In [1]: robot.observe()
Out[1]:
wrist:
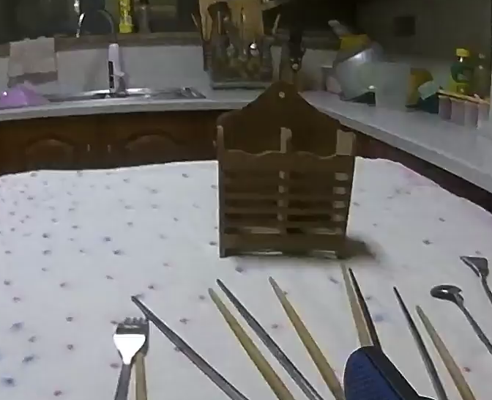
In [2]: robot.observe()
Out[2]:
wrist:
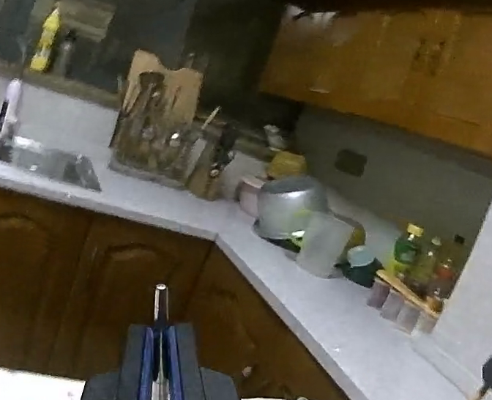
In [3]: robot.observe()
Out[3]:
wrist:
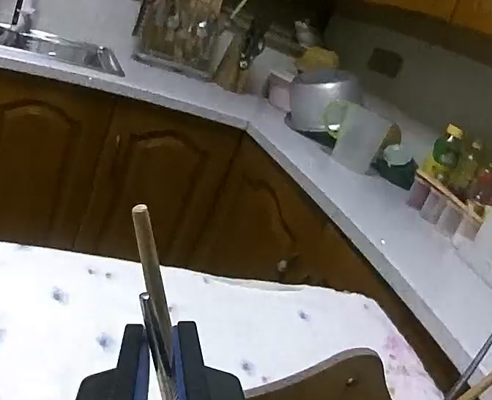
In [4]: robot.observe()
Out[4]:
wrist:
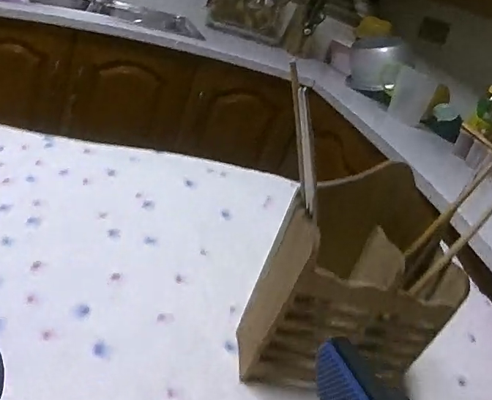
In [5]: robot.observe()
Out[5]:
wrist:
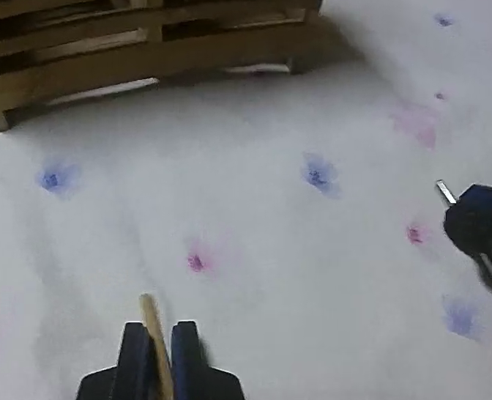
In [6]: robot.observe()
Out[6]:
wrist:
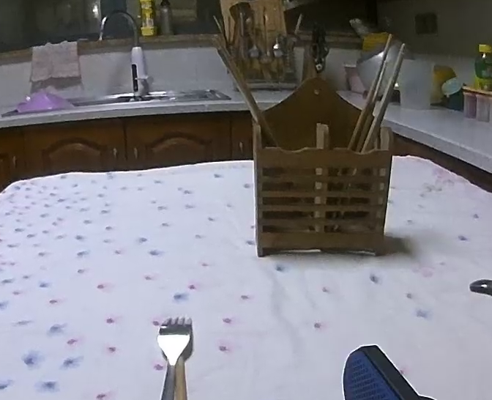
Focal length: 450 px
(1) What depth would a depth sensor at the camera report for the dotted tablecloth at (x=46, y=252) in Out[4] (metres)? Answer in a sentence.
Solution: The dotted tablecloth at (x=46, y=252) in Out[4] appears at a camera distance of 0.368 meters.
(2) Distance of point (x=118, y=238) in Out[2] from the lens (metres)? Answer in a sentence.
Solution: Measured from the camera, point (x=118, y=238) in Out[2] is 1.188 meters away.
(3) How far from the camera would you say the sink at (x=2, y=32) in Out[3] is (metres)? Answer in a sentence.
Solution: The depth of the sink at (x=2, y=32) in Out[3] is 1.185 meters.
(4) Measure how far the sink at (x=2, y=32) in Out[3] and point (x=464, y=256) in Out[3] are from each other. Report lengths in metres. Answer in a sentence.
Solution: Taking depth into account, the sink at (x=2, y=32) in Out[3] and point (x=464, y=256) in Out[3] are 1.406 meters apart.
